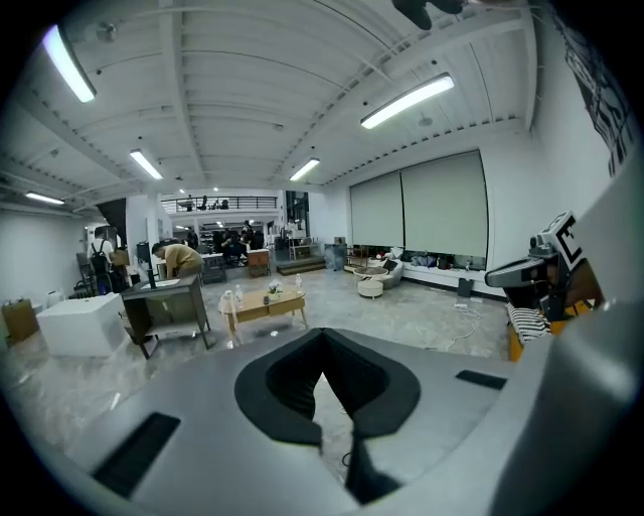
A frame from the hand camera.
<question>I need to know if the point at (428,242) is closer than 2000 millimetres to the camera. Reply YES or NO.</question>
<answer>NO</answer>
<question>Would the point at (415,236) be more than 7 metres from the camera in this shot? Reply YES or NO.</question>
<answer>NO</answer>
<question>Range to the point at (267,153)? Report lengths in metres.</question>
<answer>approximately 2.748 metres</answer>
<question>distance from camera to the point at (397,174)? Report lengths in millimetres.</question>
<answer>approximately 3151 millimetres</answer>
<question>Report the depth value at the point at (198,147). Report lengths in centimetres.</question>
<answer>approximately 196.3 centimetres</answer>
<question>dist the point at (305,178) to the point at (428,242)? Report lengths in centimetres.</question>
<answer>approximately 385.3 centimetres</answer>
